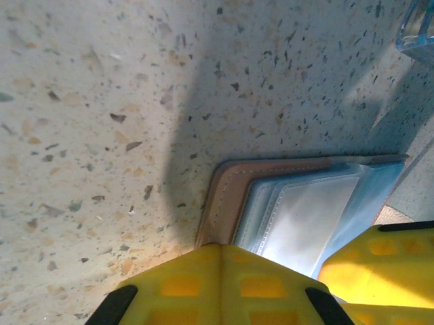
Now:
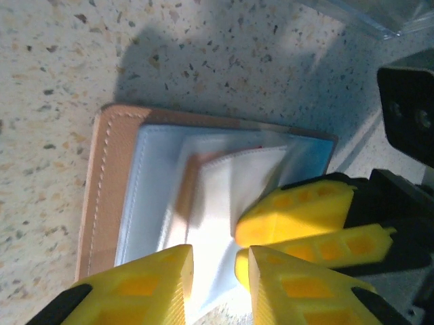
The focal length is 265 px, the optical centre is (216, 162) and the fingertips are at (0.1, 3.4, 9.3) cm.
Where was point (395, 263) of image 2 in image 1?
out of view
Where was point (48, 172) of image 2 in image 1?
[174, 228]
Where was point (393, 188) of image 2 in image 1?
out of view
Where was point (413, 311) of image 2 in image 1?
out of view
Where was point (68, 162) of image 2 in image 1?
[191, 217]
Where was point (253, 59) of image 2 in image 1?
[352, 108]
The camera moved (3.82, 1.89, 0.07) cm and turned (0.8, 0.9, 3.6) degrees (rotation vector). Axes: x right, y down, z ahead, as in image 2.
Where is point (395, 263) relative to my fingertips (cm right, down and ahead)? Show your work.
In image 1: out of view, so can't triangulate
Depth by eye: about 9.0 cm
Right of the camera = (x - centre x) * depth / focal length = (395 - 216) * 9.0 / 265 = 6.1 cm
Down from the camera = (y - centre y) * depth / focal length = (263 - 162) * 9.0 / 265 = 3.4 cm
Offset = (right, down, depth) - fingertips = (6.1, 3.4, 9.0) - (0.1, 3.4, 9.3) = (6.0, 0.0, -0.3) cm
Would the fingertips close on that exact spot? no
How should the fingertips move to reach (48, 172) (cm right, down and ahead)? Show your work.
In image 1: (174, 228)
Lens distortion: small
Without the rotation = (174, 228) rotated by (-0.8, -0.9, -3.6) degrees = (174, 235)
Disparity in x = 174 - 48 = 126 px
Pixels from centre = 174 - 216 = -42 px
Depth = (focal length * move right - pixels from centre * move ahead) / disparity = (265 * 3.82 - (-42) * 0.07) / 126 = (1012.3 - (-2.94)) / 126 = 1015.24 / 126 = 8.1 cm
Right of the camera = (x - centre x) * depth / focal length = (48 - 216) * 8.1 / 265 = -5.1 cm
Down from the camera = (y - centre y) * depth / focal length = (172 - 162) * 8.1 / 265 = 0.3 cm
Offset = (right, down, depth) - fingertips = (-5.1, 0.3, 8.1) - (0.1, 3.4, 9.3) = (-5.2, -3.1, -1.2) cm
Would the fingertips close on that exact spot? no
